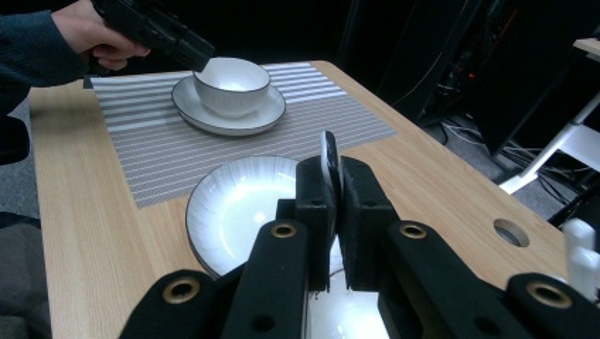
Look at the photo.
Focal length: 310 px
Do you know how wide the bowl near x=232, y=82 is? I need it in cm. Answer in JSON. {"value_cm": 10.2}
